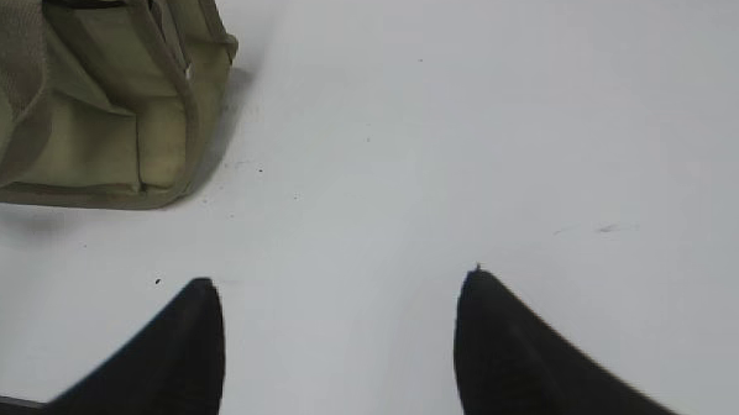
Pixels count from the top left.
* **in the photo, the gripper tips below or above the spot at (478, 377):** Above
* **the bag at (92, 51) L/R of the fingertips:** Left
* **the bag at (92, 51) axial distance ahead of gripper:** 0.26 meters
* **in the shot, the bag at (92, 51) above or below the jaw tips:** Above
